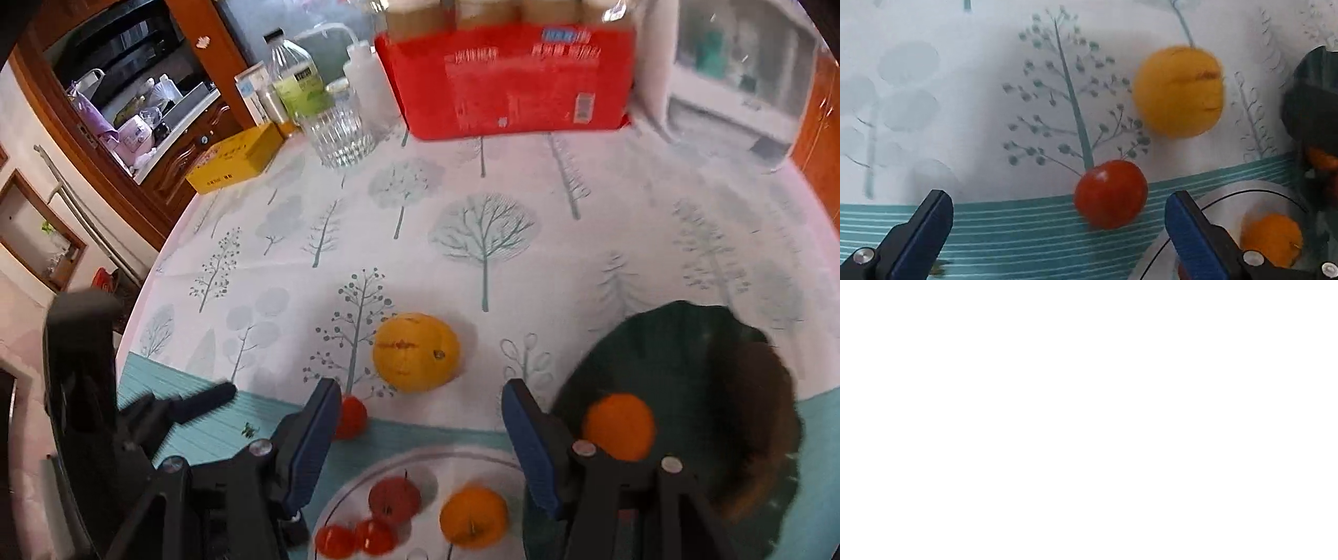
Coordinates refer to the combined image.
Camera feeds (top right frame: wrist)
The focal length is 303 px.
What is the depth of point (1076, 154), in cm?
16.7
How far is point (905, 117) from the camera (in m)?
0.166
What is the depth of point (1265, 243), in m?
0.128
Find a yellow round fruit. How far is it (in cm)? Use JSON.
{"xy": [1177, 91], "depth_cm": 13.8}
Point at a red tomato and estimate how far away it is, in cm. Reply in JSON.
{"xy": [1110, 193], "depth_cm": 13.4}
